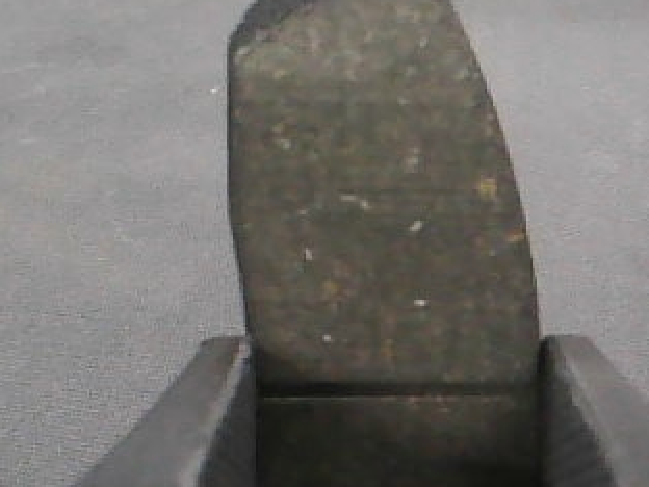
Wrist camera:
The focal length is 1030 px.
The distance from the camera to the spot at (123, 169) comes out to 61 cm.
Measured from the camera, the spot at (402, 392) is 12 cm away.
As the crow flies, the spot at (263, 431) to the spot at (5, 361) is 40 cm.
The spot at (325, 107) and the spot at (123, 169) sit about 51 cm from each other.
When the spot at (5, 361) and the spot at (263, 431) are compared by camera distance, the farther is the spot at (5, 361).
Straight-line distance, the spot at (535, 302) to the spot at (219, 475): 4 cm.
The z-distance from the camera to the spot at (325, 107) is 11 cm.
